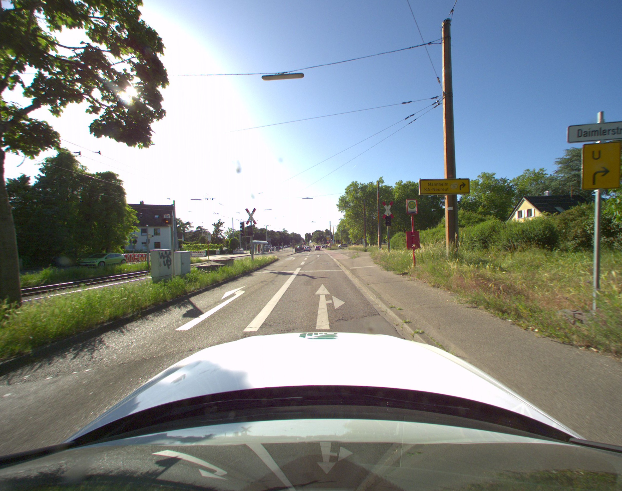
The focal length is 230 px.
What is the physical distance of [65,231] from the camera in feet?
80.5

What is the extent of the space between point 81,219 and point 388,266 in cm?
3313

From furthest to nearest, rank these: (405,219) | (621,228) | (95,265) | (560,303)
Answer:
(405,219) → (95,265) → (621,228) → (560,303)

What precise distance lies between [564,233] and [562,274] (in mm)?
11774

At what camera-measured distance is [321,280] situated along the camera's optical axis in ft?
32.8

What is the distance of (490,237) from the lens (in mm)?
13034

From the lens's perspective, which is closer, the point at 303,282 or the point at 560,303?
the point at 560,303

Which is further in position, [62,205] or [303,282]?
[62,205]

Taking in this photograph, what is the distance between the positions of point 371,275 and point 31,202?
3189 centimetres

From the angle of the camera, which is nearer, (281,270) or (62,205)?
(281,270)

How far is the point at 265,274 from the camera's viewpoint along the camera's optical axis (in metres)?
12.3

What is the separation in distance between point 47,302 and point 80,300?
49 cm

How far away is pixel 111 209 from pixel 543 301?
35.5 metres

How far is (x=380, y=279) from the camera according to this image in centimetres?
867

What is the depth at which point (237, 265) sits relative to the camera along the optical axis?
13.1 metres

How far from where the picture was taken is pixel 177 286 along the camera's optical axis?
6.98 metres

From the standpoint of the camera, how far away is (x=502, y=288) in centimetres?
477

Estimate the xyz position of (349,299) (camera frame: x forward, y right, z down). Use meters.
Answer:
(6.44, 0.95, 1.51)

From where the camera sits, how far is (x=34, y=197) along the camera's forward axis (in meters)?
21.9

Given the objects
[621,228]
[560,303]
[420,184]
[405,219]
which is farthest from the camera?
[405,219]

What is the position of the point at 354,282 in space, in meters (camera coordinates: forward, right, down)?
(9.39, 1.57, 1.51)

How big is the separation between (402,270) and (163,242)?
51223mm

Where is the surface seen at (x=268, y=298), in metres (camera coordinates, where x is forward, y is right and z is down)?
(6.73, -1.36, 1.54)
